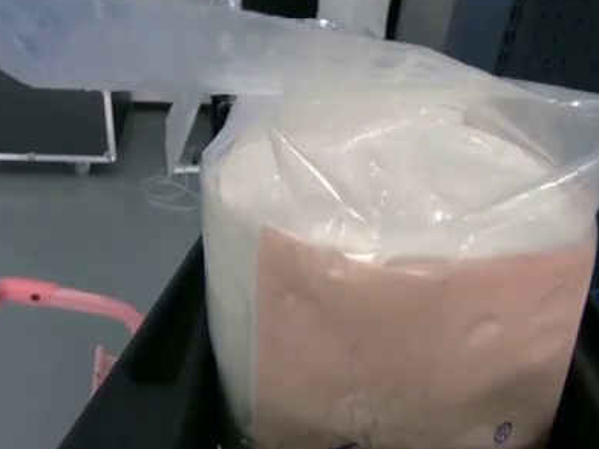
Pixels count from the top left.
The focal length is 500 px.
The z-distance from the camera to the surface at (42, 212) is 228.3 cm.
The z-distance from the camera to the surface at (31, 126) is 237.7 cm.
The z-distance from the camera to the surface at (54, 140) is 243.5 cm.
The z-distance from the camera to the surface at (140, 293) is 196.1 cm.
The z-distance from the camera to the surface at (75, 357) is 164.9 cm.
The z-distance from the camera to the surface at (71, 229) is 222.9 cm.
